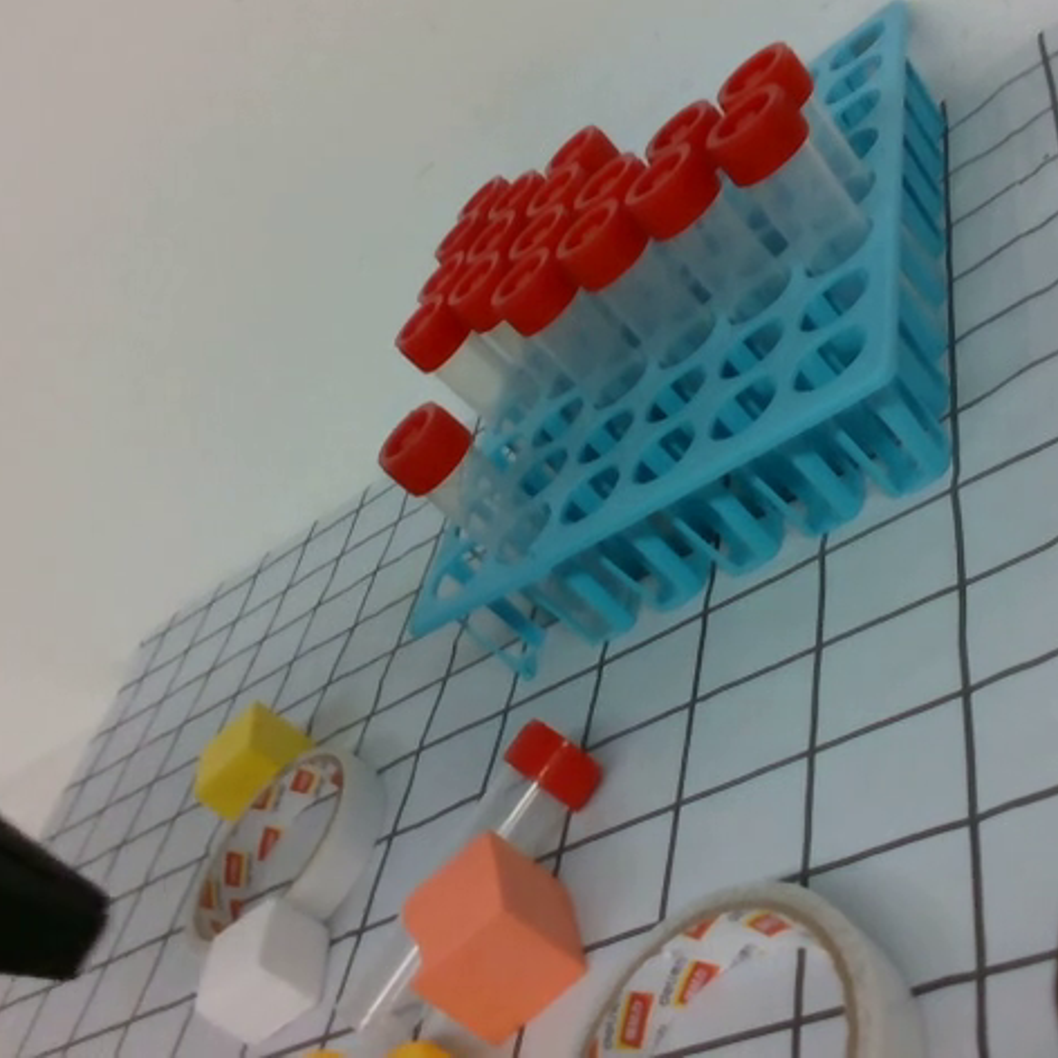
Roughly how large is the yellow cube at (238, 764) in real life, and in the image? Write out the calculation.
True span ≈ 4.7 cm
Opposite edges: (199, 802), (285, 720)
Apparent span = √((285 − 199)² + (802 − 720)²) = 119 px
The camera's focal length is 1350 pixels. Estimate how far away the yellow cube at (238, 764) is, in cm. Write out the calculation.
Depth = focal length × true span / apparent span = 1350 × 4.7 / 119 = 53.3 cm
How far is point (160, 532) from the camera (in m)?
0.836
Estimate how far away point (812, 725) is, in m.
0.389
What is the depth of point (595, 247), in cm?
44.7
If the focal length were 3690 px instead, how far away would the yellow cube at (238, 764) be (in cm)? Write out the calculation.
Depth = focal length × true span / apparent span = 3690 × 4.7 / 119 = 145.7 cm
